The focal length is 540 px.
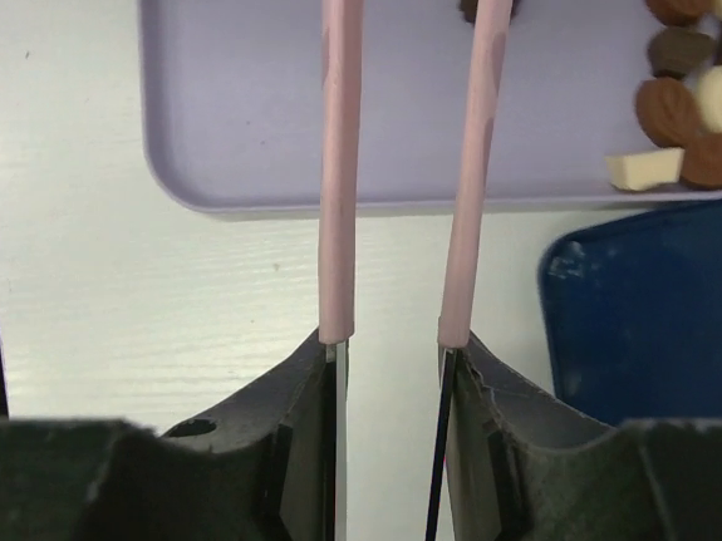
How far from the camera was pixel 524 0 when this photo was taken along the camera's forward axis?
0.258 m

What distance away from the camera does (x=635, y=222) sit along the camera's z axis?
0.258 m

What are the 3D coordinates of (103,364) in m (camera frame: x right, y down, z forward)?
(-0.134, 0.049, 0.293)

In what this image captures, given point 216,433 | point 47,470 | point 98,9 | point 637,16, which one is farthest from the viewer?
point 98,9

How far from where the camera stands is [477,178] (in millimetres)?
106

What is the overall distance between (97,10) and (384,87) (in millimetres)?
151

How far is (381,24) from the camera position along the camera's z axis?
0.266 m

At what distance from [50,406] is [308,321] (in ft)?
0.475

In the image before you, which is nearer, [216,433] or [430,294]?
[216,433]

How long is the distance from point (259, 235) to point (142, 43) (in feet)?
0.354

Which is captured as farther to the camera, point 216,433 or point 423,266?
point 423,266

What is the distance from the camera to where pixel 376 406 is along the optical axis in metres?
0.282

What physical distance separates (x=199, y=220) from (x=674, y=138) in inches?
9.28

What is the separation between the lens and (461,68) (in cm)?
26.4

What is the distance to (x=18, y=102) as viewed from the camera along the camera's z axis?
288 millimetres

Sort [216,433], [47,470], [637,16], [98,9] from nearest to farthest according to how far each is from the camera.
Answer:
1. [47,470]
2. [216,433]
3. [637,16]
4. [98,9]

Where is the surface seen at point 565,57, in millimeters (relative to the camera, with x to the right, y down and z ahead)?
(101, -105, 258)

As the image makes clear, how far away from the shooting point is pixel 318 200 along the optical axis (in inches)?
10.79

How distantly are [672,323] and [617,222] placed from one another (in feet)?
0.193

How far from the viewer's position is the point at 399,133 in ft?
0.881

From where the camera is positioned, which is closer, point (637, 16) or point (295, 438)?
point (295, 438)

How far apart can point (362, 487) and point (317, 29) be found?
235 mm

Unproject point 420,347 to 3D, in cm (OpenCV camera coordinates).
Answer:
(3.1, 3.9, 27.7)
